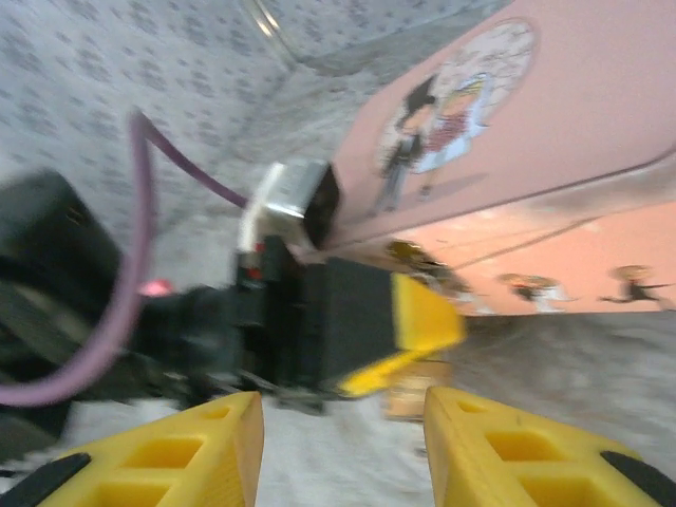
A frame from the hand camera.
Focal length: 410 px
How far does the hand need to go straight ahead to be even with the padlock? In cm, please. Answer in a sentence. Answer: In the pointing direction, the distance still to close between the jaws and the padlock is 6.7 centimetres.
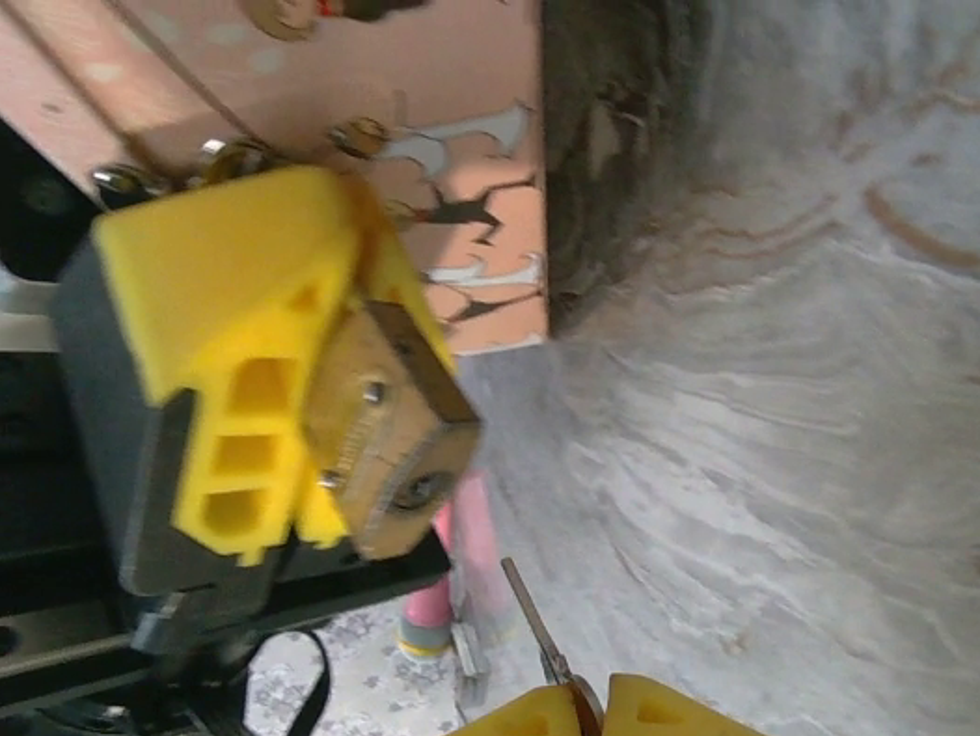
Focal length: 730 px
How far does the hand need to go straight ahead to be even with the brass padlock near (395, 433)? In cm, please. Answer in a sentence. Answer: In the pointing direction, the distance still to close between the jaws and the brass padlock near (395, 433) is 2.1 centimetres.
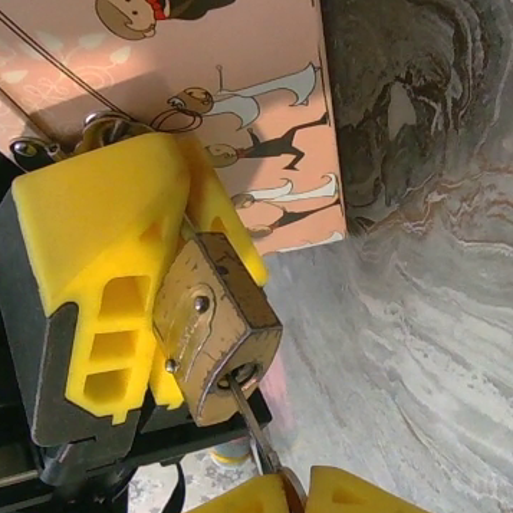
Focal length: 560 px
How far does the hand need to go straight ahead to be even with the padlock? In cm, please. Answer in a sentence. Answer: In the pointing direction, the distance still to close between the jaws and the padlock is 2.7 centimetres.
